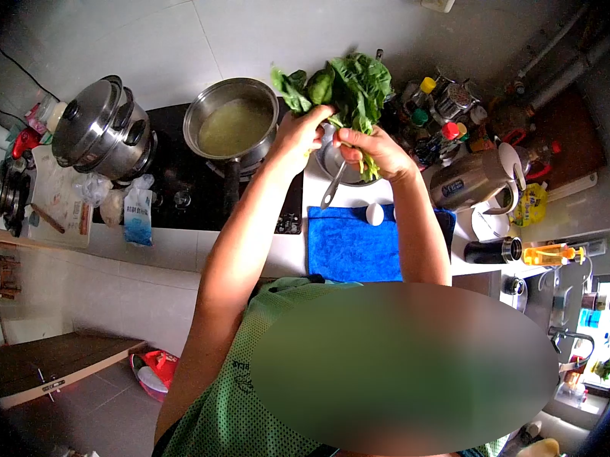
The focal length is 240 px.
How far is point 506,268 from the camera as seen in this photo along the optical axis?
0.598 meters

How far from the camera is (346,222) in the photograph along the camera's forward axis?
0.579 meters

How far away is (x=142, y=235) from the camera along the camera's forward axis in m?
0.534

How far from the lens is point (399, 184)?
1.069 feet

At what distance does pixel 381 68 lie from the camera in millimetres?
247

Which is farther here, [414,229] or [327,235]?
[327,235]

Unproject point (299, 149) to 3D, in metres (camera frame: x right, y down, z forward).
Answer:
(-0.007, -0.102, 0.294)

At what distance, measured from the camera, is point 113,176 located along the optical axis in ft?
1.713

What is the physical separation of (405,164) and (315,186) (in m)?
0.316

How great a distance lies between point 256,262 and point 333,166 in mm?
381

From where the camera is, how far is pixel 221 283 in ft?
0.894

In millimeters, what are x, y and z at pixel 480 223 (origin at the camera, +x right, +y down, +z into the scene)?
(561, -11, 596)

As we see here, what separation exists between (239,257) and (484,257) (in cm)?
72.9

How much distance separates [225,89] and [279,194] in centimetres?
41.0

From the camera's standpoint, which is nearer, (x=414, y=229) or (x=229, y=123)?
(x=414, y=229)

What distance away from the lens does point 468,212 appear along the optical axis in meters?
0.572

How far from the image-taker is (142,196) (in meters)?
0.520

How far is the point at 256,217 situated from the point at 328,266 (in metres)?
0.317

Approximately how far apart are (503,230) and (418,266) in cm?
58.1

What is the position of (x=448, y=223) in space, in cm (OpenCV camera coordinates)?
(40.5, -1.2, 57.3)
